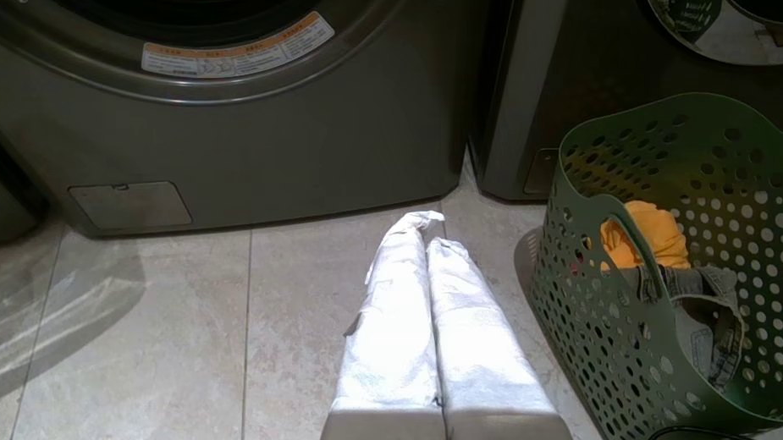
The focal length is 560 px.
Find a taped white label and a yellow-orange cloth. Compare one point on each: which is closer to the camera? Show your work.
Taped white label: pixel (243, 60), depth ≈ 70.1 cm
Yellow-orange cloth: pixel (672, 252), depth ≈ 79.3 cm
Depths: 70.1 < 79.3
Closer: taped white label
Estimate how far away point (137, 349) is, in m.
0.85
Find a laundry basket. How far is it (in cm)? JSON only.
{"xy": [687, 153], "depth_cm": 74.7}
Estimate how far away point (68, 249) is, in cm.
94.5
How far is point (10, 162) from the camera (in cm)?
85.2
